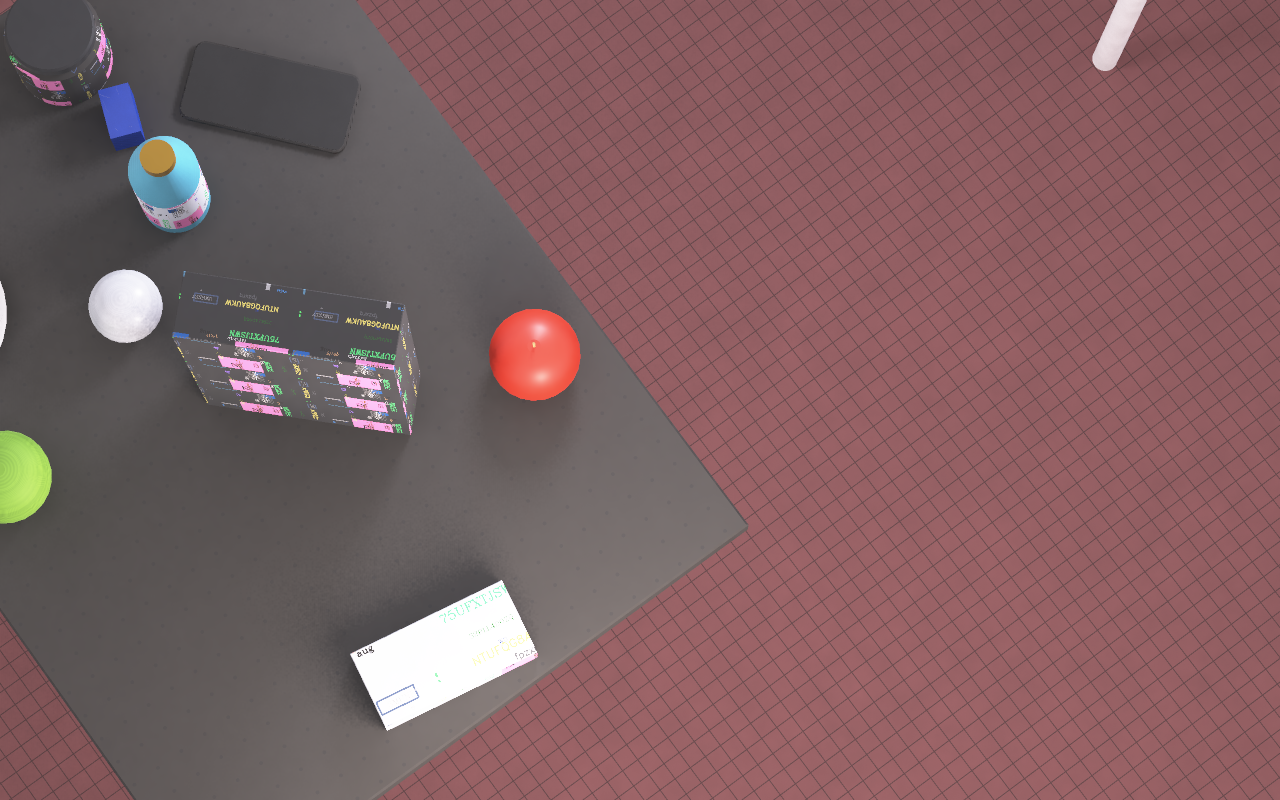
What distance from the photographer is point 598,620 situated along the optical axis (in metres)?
3.359

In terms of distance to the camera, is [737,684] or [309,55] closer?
[309,55]

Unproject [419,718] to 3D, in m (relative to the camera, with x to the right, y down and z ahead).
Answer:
(-0.192, 0.278, 3.341)

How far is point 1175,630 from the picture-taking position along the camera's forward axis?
414.1cm

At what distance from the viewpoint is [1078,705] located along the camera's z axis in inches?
162.36

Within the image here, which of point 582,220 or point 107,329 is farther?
point 582,220

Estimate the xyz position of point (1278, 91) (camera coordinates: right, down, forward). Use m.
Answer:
(0.710, -0.343, 4.258)

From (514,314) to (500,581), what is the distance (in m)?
0.235

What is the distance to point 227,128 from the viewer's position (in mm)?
3435

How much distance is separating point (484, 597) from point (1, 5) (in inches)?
49.52

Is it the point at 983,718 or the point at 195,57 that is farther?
the point at 983,718

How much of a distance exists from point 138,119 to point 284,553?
411 mm

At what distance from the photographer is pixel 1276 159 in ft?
13.919

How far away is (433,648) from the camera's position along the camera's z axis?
10.875 ft

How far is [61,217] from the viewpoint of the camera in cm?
342.3

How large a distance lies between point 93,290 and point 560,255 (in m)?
0.939

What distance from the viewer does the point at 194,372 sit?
3247 mm
